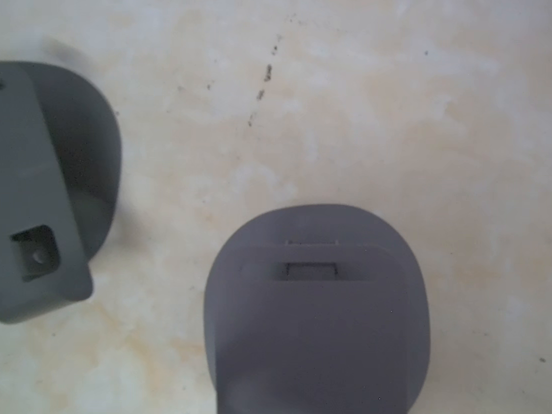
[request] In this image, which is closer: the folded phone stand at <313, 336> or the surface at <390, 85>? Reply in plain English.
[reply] Looking at the folded phone stand at <313, 336> and the surface at <390, 85>, what sits nearer the lens is the folded phone stand at <313, 336>.
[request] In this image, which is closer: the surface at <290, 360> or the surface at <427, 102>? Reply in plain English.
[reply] Looking at the surface at <290, 360> and the surface at <427, 102>, what sits nearer the lens is the surface at <290, 360>.
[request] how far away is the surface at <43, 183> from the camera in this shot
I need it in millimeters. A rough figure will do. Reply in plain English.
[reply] The surface at <43, 183> has a depth from the camera of 126 mm.
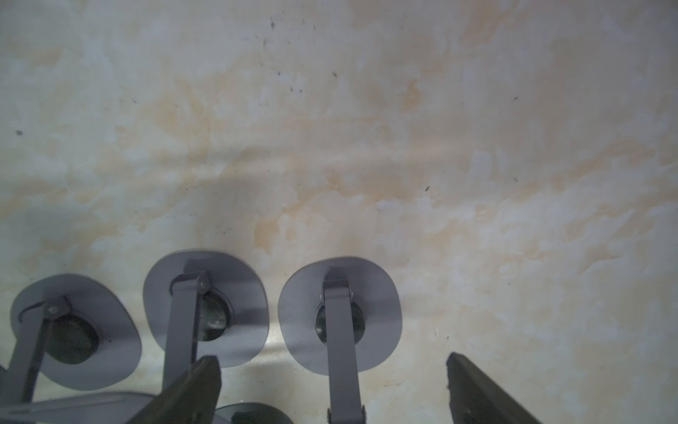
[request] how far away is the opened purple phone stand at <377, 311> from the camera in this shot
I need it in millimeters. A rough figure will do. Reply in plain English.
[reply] The opened purple phone stand at <377, 311> has a depth from the camera of 161 mm.
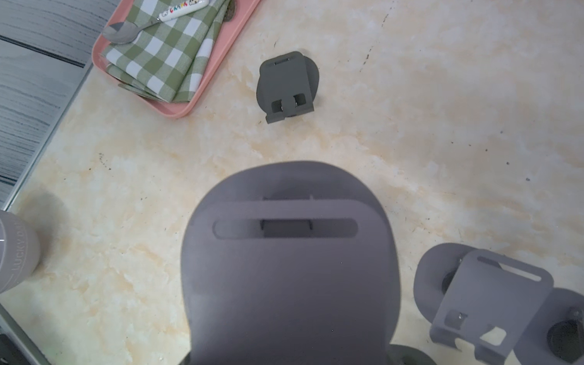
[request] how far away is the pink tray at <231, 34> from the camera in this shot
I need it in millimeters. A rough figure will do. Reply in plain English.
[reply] The pink tray at <231, 34> has a depth from the camera of 377 mm.
